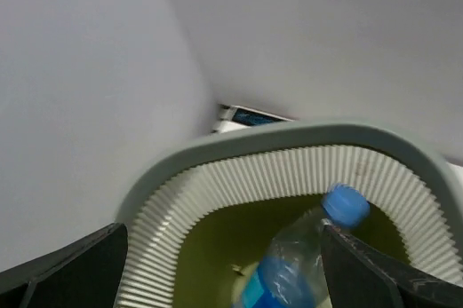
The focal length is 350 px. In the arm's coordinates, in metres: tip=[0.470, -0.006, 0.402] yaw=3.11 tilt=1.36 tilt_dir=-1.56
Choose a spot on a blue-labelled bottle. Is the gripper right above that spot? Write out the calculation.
Blue-labelled bottle: pixel (279, 304)
Spot straight below the gripper: (269, 307)
Gap right in the image: about 0.011 m
Gap up in the image: about 0.001 m
Image right, in the arm's axes = (cos(yaw), sin(yaw)) = (cos(3.11), sin(3.11)) = (-1.000, 0.032)
Image up, in the arm's axes = (-sin(yaw), cos(yaw)) = (-0.032, -1.000)
Move = gap right * image right + gap up * image up = 0.011 * (-1.000, 0.032) + 0.001 * (-0.032, -1.000) = (-0.011, -0.001) m
Target = tip + move = (0.470, -0.006) + (-0.011, -0.001) = (0.459, -0.007) m
Distance to move = sqrt((-0.011)^2 + (-0.001)^2) = 0.011 m
Lined up (within 0.02 m)? 0.011 < 0.02, so yes
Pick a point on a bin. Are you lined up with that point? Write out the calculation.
Bin: pixel (163, 209)
Spot straight below the gripper: (269, 307)
Gap right in the image: about -0.083 m
Gap up in the image: about 0.075 m
Image right, in the arm's axes = (cos(yaw), sin(yaw)) = (cos(3.11), sin(3.11)) = (-1.000, 0.032)
Image up, in the arm's axes = (-sin(yaw), cos(yaw)) = (-0.032, -1.000)
Move = gap right * image right + gap up * image up = -0.083 * (-1.000, 0.032) + 0.075 * (-0.032, -1.000) = (0.081, -0.078) m
Target = tip + move = (0.470, -0.006) + (0.081, -0.078) = (0.551, -0.084) m
Distance to move = sqrt(0.081^2 + (-0.078)^2) = 0.112 m
Lined up (within 0.02 m)? 0.112 >= 0.02, so no
